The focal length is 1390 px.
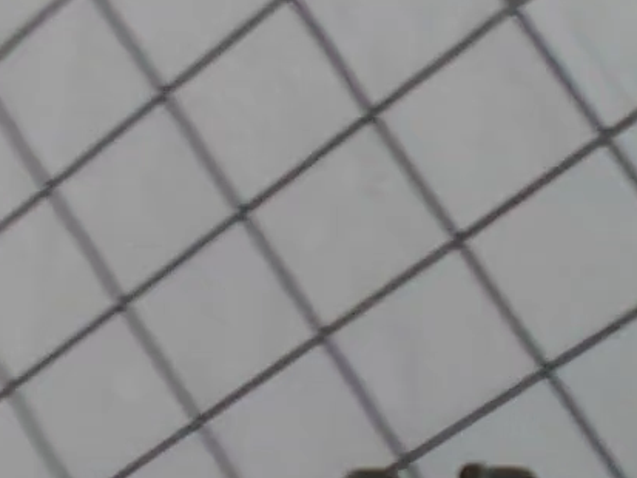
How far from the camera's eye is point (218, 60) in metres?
0.378

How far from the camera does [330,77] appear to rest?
0.365 metres

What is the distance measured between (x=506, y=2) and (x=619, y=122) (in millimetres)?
41

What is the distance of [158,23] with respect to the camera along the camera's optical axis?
15.15 inches

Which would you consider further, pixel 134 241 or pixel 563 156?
pixel 134 241

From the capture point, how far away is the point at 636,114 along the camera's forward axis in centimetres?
33.3

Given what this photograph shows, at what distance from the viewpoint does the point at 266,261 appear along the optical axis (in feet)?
1.241

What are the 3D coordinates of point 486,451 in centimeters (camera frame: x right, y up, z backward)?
(4.3, -5.5, -35.7)

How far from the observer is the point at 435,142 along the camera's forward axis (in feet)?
1.164

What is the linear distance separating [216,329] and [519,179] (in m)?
0.096

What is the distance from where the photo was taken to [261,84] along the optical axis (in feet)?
1.227

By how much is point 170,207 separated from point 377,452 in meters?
0.089

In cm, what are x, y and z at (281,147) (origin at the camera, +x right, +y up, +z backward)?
(-1.0, 2.5, -37.3)

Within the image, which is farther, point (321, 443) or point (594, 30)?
point (321, 443)

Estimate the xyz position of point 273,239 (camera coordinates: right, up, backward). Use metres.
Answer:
(-0.012, 0.000, -0.377)

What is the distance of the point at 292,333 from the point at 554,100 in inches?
3.77

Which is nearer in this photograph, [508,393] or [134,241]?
[508,393]

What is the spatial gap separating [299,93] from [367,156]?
0.025m

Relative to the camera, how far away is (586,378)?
344mm

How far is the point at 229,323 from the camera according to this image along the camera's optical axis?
0.385m

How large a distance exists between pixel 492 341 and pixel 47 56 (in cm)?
15.2
